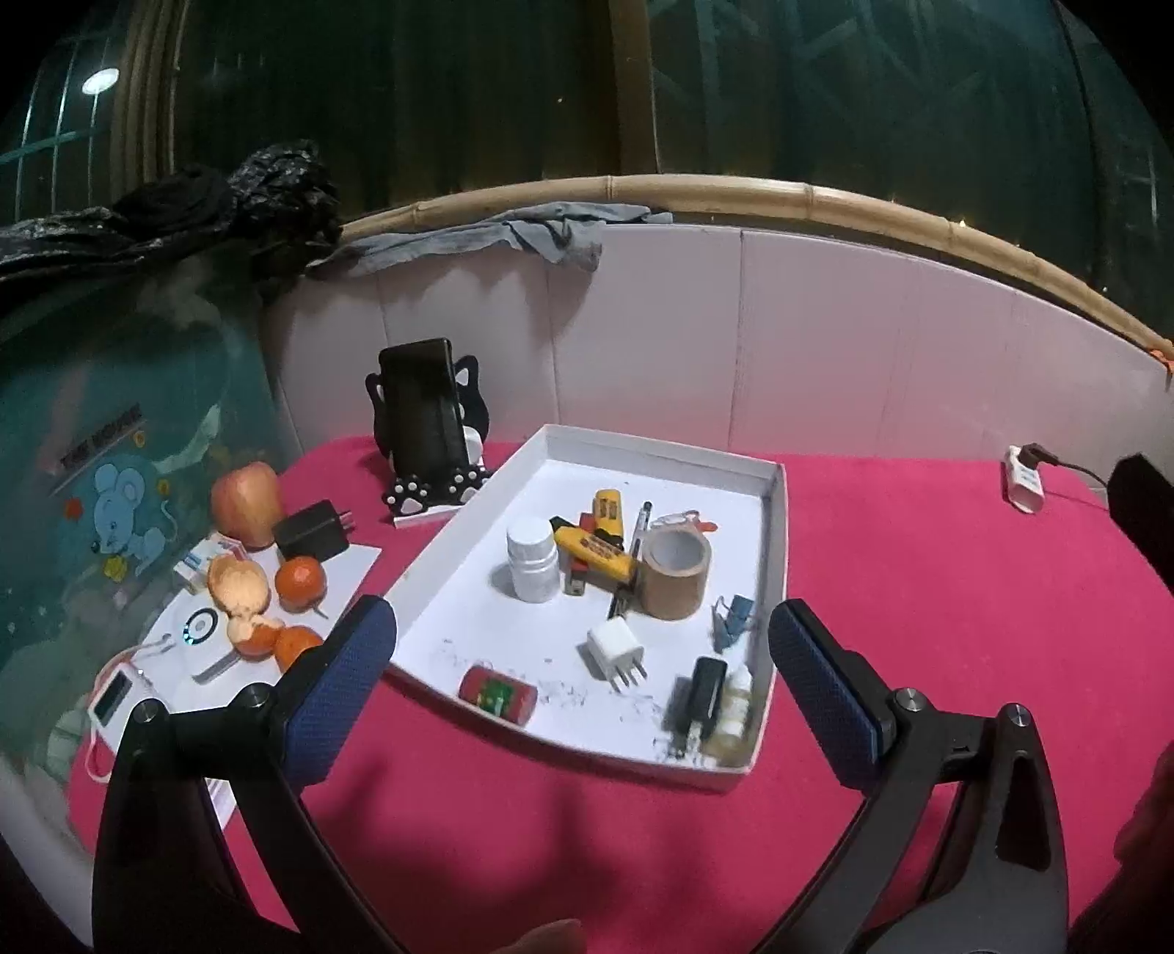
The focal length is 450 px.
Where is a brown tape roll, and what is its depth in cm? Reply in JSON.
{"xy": [674, 575], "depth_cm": 28.0}
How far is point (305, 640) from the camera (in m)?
0.257
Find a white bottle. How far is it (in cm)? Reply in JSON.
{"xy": [533, 558], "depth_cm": 30.2}
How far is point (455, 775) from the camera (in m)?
0.214
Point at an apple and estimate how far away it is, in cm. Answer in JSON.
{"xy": [247, 502], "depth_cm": 34.0}
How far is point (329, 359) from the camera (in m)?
0.489
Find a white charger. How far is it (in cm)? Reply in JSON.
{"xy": [618, 649], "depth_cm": 25.9}
